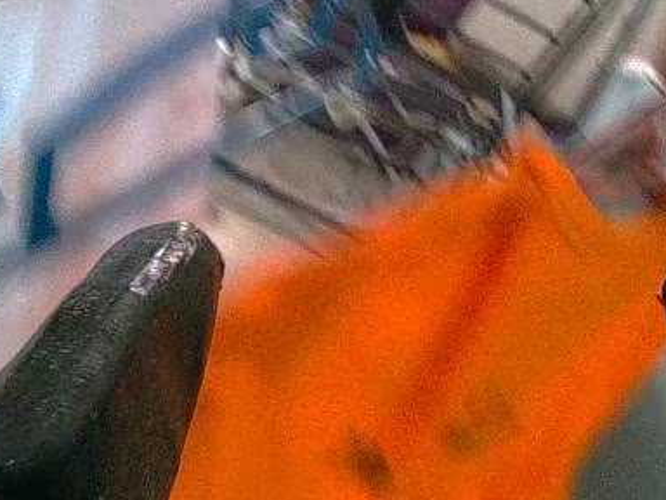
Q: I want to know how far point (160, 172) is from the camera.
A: 41.7 cm or so.
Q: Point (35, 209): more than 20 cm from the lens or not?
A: Yep
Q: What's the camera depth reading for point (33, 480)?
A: Maybe 5.9 cm.
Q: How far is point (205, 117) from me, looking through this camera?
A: Point (205, 117) sits about 42.3 cm away.
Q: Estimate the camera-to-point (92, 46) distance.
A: Estimated at 36.7 cm.
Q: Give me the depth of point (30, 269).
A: It's roughly 39.0 cm from the lens.
